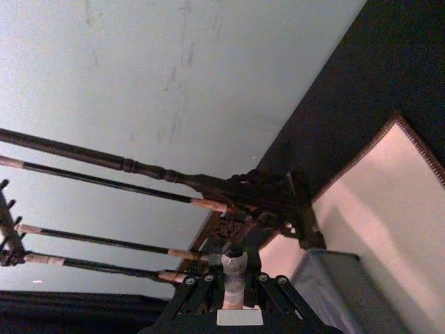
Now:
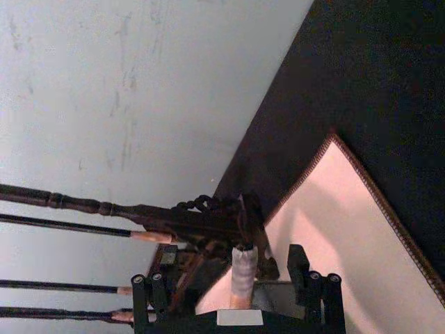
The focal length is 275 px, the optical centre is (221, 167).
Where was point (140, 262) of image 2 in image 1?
[176, 231]
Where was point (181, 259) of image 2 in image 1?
[230, 228]
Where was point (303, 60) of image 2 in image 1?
[365, 41]
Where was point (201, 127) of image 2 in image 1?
[250, 105]
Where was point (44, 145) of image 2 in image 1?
[102, 115]
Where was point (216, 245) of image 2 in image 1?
[268, 216]
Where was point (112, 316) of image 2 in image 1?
[159, 275]
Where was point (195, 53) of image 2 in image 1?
[254, 31]
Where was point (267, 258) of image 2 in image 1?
[314, 232]
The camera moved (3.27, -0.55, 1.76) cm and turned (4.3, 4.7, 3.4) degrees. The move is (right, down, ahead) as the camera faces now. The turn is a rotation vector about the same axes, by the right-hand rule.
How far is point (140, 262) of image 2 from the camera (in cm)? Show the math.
In image 1: (176, 231)
Lens distortion: small
Without the rotation = (176, 231) rotated by (-4.3, -4.7, -3.4) degrees = (156, 258)
Shift in x = 156 − 140 = 16 px
Pixels from centre = 156 − 221 = -65 px
Depth = (focal length × move right − pixels from centre × move ahead) / shift = (275 × 3.27 − (-65) × 1.76) / 16 = (899.25 − (-114.4)) / 16 = 1013.65 / 16 = 63.4 cm
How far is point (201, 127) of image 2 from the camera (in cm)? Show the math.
In image 1: (250, 105)
Lens distortion: small
Without the rotation = (250, 105) rotated by (-4.3, -4.7, -3.4) degrees = (224, 126)
Shift in x = 224 − 201 = 23 px
Pixels from centre = 224 − 221 = 3 px
Depth = (focal length × move right − pixels from centre × move ahead) / shift = (275 × 3.27 − 3 × 1.76) / 23 = (899.25 − 5.28) / 23 = 893.97 / 23 = 38.9 cm
